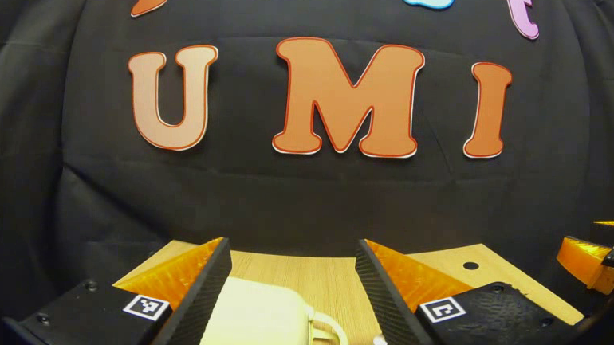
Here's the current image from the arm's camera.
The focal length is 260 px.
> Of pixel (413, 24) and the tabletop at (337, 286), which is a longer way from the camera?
The tabletop at (337, 286).
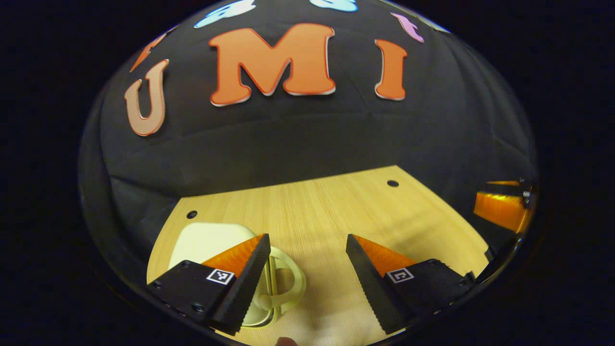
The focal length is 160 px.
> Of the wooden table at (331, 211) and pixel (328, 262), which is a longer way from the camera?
The wooden table at (331, 211).
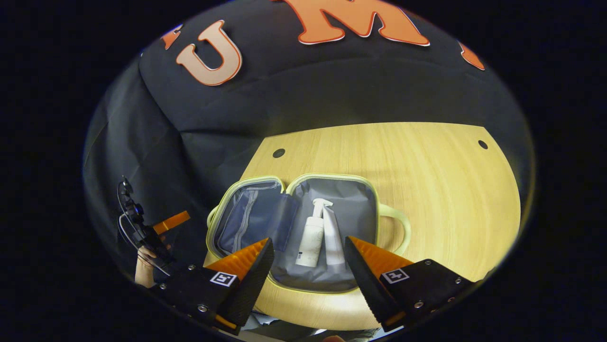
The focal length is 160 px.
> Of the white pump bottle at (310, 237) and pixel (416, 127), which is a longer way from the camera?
Pixel (416, 127).
